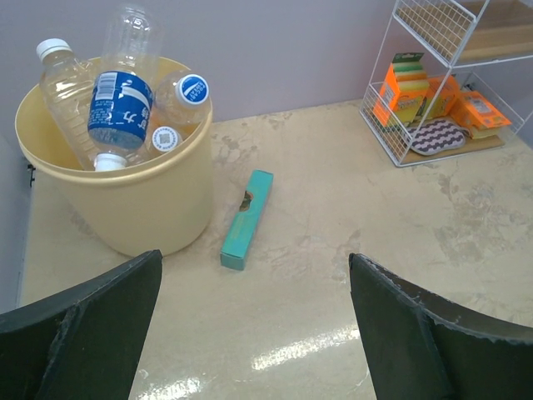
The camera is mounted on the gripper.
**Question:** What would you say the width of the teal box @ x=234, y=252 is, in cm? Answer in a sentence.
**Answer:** The width across the teal box @ x=234, y=252 works out to 3.9 centimetres.

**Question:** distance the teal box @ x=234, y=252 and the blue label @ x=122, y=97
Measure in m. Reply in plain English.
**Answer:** Straight-line distance, the teal box @ x=234, y=252 to the blue label @ x=122, y=97: 0.277 metres.

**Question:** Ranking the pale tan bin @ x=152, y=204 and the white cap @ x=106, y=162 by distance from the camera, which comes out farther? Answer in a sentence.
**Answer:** Of the pale tan bin @ x=152, y=204 and the white cap @ x=106, y=162, the more remote from the camera is the pale tan bin.

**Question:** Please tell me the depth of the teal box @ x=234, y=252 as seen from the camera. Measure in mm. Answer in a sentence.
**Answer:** The z-distance from the camera to the teal box @ x=234, y=252 is 521 millimetres.

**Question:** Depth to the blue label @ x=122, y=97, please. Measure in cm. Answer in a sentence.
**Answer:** The blue label @ x=122, y=97 lies at roughly 35.1 centimetres from the camera.

